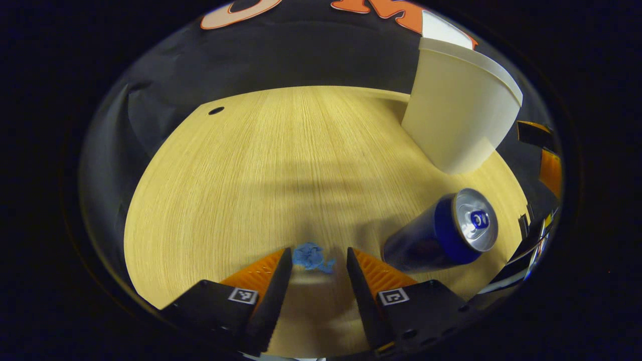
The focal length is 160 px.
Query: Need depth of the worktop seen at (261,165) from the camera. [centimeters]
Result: ~21.6 cm
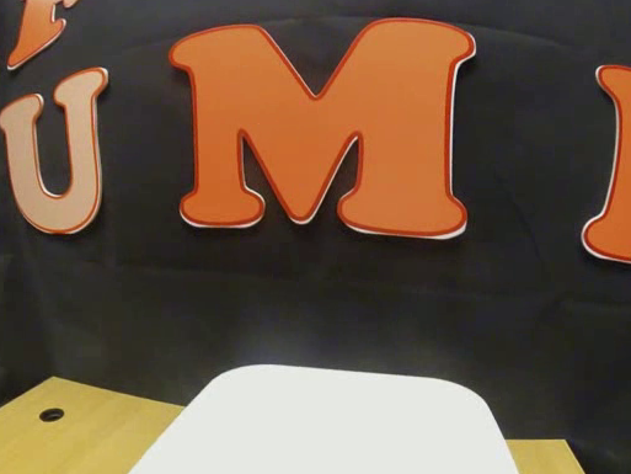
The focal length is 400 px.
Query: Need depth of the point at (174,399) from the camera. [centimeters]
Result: ~57.6 cm
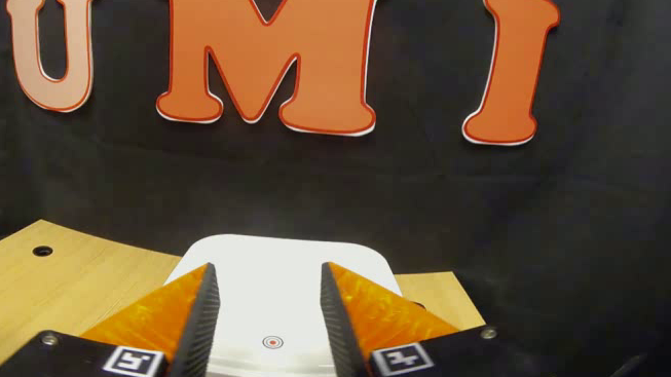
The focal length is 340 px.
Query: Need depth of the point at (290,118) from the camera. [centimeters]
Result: ~48.1 cm
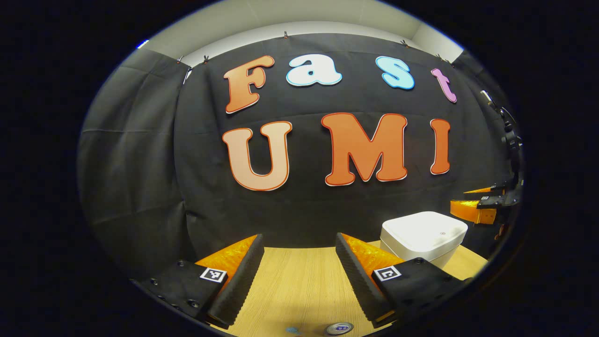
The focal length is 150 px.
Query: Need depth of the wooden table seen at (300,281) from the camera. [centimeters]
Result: ~37.9 cm
